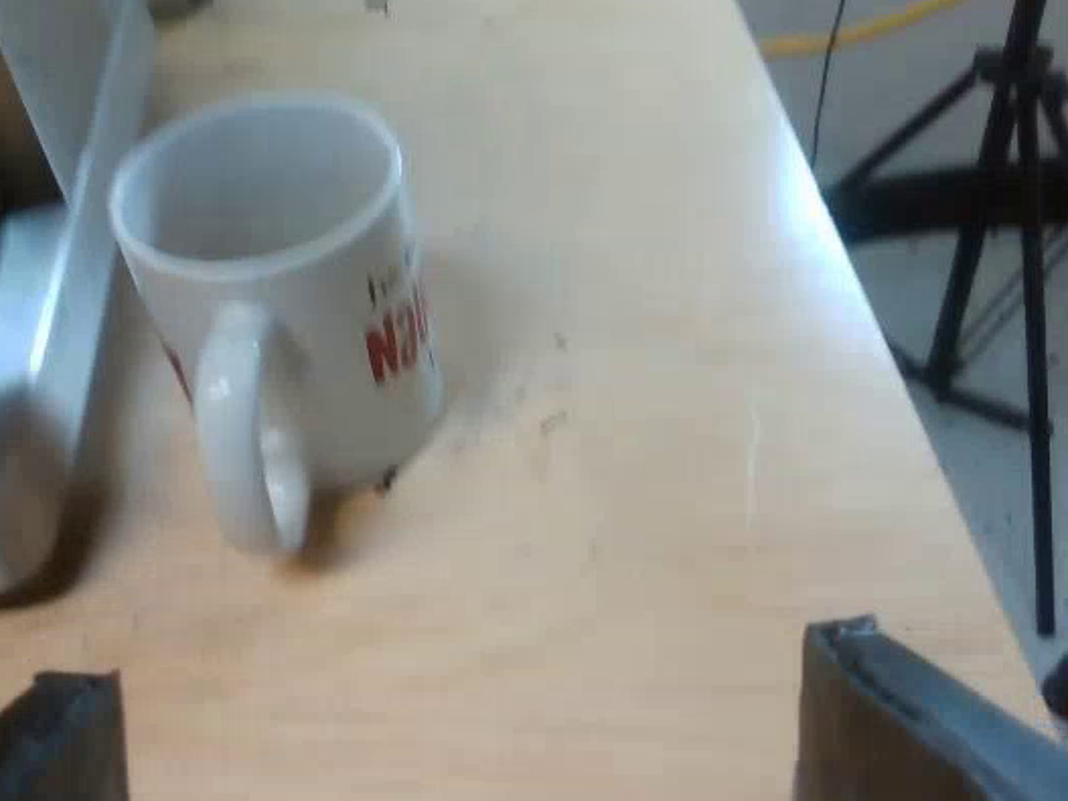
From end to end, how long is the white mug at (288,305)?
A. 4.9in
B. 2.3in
A
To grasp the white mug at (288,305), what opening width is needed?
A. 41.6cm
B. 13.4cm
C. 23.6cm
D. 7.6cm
D
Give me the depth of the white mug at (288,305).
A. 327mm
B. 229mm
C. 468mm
A
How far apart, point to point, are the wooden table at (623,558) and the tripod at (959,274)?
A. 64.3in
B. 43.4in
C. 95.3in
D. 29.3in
B
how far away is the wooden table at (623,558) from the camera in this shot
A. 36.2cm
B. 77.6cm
A
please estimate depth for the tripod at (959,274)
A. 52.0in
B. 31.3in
A
